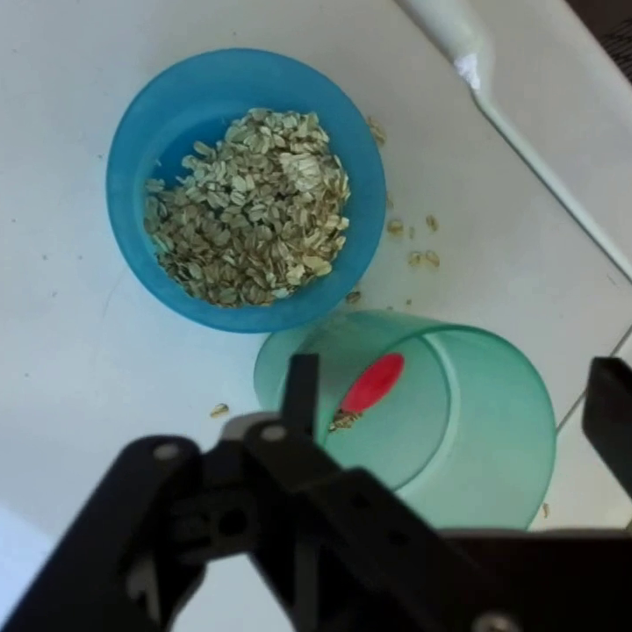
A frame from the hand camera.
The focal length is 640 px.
Side to side, the width of the blue bowl near x=224, y=82 is about 4.8 inches.
